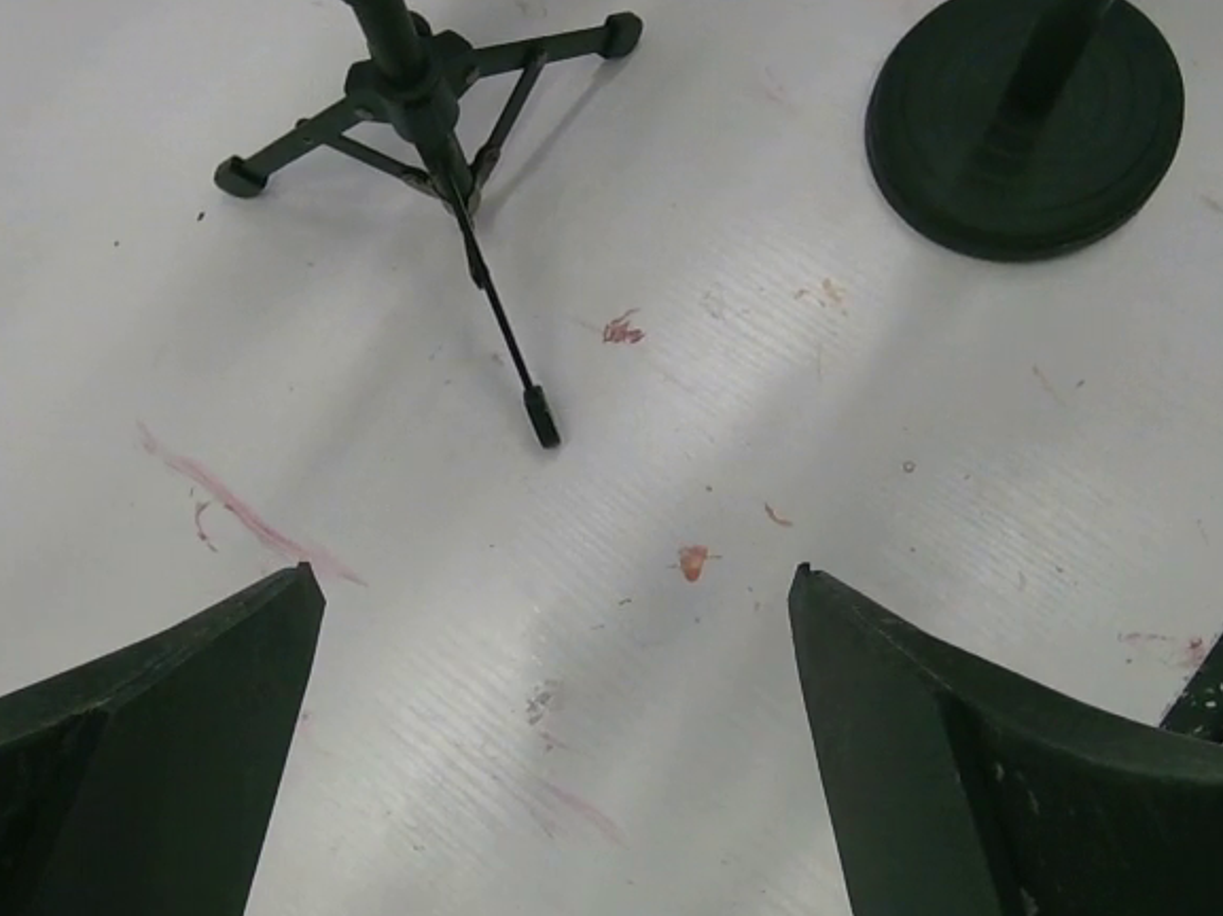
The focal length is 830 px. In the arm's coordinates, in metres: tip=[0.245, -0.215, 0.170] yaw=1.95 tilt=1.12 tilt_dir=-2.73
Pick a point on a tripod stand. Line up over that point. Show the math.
Tripod stand: at (410, 85)
Where the gripper would land: (605, 641)
Offset right in the picture ≈ -0.052 m
Offset up in the picture ≈ 0.159 m
Picture right, in the arm's axes = (cos(yaw), sin(yaw)) = (cos(1.95), sin(1.95)) = (-0.370, 0.929)
Picture up, in the arm's axes = (-sin(yaw), cos(yaw)) = (-0.929, -0.370)
Move = offset right * picture right + offset up * picture up = -0.052 * (-0.370, 0.929) + 0.159 * (-0.929, -0.370) = (-0.128, -0.107) m
Goal = tip + move = (0.245, -0.215) + (-0.128, -0.107) = (0.117, -0.322) m
Length of the move = sqrt((-0.128)^2 + (-0.107)^2) = 0.167 m
Lined up before the move (within 0.02 m)? 0.167 >= 0.02, so no
